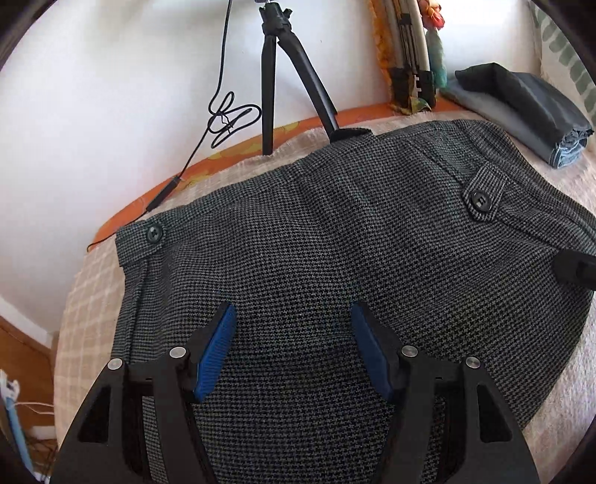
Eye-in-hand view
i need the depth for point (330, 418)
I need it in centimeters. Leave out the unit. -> 8.1
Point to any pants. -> (335, 261)
